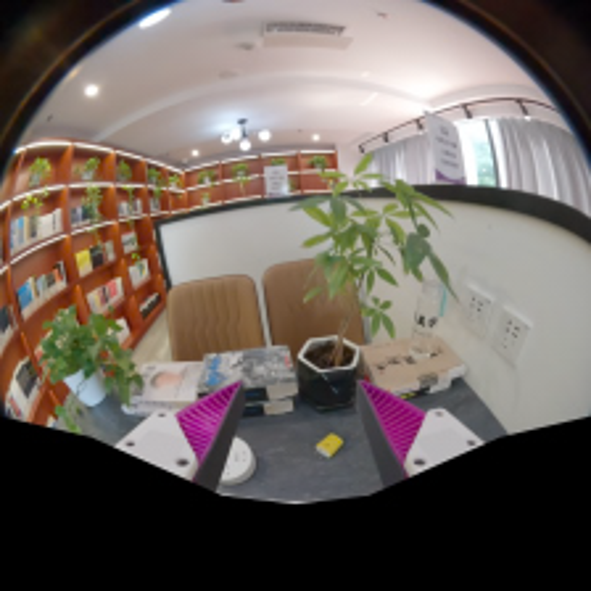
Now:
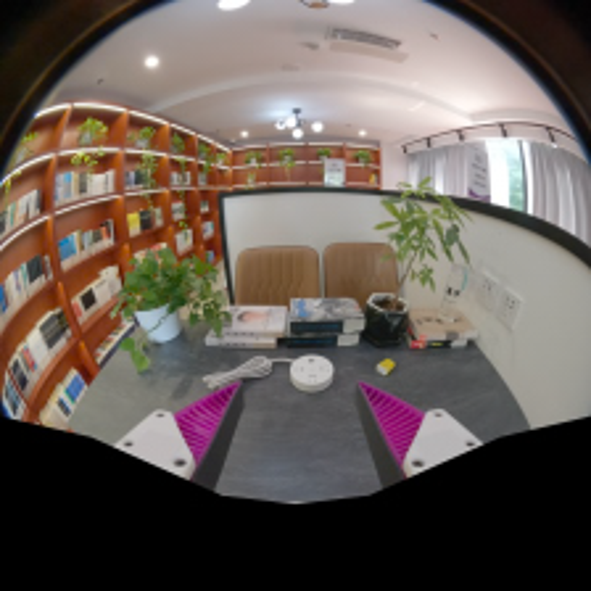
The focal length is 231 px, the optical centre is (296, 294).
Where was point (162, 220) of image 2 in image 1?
[114, 254]
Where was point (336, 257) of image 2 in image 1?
[278, 281]
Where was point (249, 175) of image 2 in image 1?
[203, 195]
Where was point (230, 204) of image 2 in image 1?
[168, 232]
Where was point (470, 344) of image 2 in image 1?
[456, 383]
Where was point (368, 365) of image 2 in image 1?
[305, 443]
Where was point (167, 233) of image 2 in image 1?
[120, 267]
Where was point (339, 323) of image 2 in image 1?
[260, 390]
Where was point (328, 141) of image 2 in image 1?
[281, 150]
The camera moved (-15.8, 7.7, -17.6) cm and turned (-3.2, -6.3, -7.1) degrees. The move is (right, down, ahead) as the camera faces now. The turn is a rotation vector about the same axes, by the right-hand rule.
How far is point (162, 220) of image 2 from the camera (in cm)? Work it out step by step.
Same point in image 1: (114, 254)
Lens distortion: too large to triangulate
Depth: about 229.3 cm
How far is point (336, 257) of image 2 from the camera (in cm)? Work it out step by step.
Same point in image 1: (278, 281)
Lens distortion: small
With the camera's turn undone = (278, 281) rotated by (3.2, 6.3, 7.1) degrees = (306, 268)
Shift in x = 306 - 336 = -30 px
Pixels from centre = 306 - 296 = 10 px
Depth = (focal length * move right - pixels from centre * move ahead) / shift = (231 * (-15.8) - 10 * (-17.6)) / (-30) = (-3649.8 - (-176)) / (-30) = -3473.8 / (-30) = 115.8 cm
